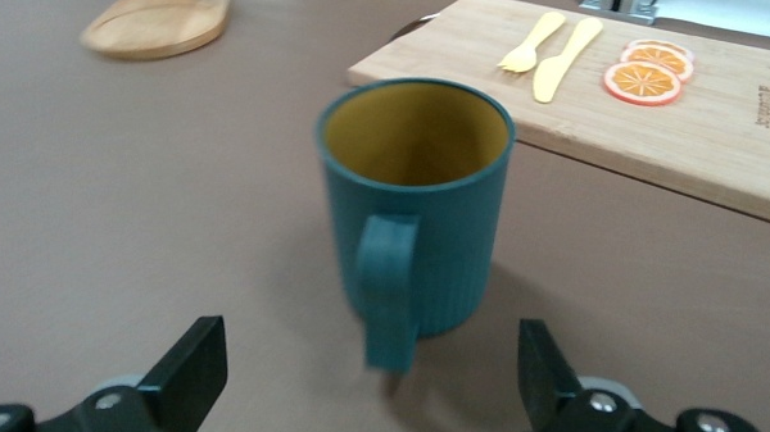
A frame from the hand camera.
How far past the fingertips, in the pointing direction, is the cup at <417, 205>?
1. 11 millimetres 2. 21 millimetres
2
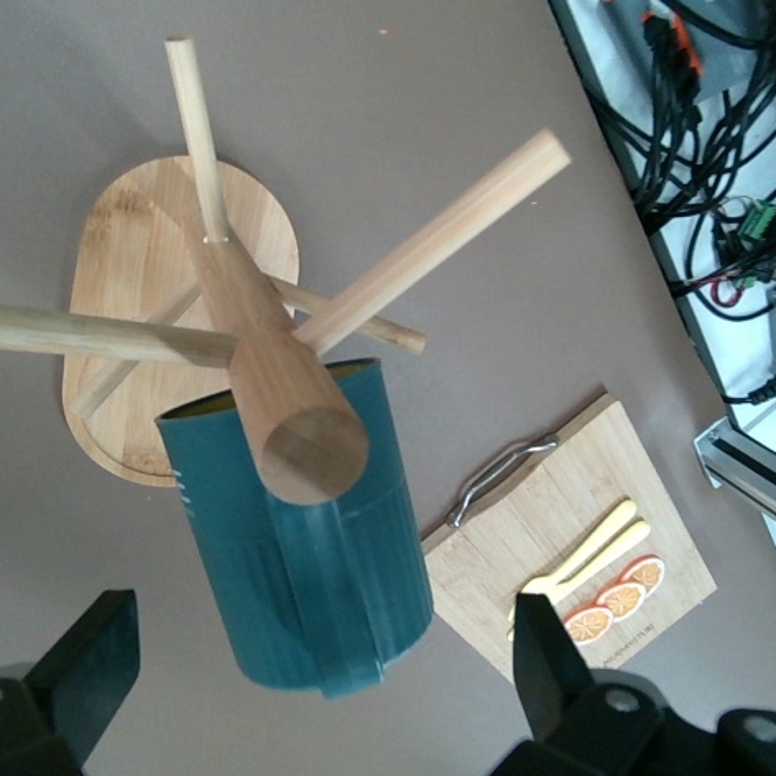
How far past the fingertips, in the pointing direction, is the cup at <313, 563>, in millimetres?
11 millimetres
